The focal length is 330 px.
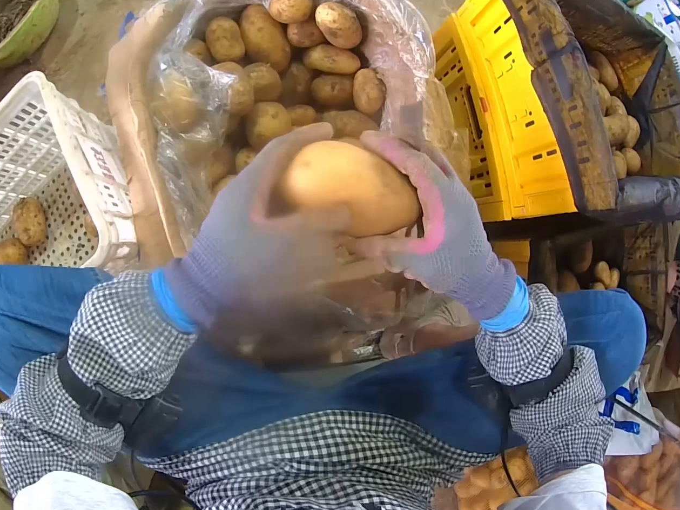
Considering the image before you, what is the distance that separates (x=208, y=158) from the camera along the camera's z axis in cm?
42.8

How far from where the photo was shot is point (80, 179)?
1.039ft

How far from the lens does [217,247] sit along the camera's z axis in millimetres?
210

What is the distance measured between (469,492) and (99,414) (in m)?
0.87

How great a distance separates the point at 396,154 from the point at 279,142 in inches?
3.29

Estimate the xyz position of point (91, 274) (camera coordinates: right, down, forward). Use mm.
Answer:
(-253, 22, 271)

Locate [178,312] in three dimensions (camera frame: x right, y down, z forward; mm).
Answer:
(-107, 39, 201)

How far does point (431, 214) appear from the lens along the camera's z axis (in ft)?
0.77

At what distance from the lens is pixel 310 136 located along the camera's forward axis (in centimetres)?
22.7

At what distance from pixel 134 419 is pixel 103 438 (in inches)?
1.48

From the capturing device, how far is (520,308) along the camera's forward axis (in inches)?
9.91

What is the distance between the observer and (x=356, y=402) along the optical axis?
385 mm

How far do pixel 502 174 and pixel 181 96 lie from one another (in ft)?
1.69

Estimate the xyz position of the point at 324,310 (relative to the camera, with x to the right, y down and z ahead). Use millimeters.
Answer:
(-18, 66, 396)

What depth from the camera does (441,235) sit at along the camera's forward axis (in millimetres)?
238

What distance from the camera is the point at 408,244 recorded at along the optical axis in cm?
24.4

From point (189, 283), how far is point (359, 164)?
141 millimetres
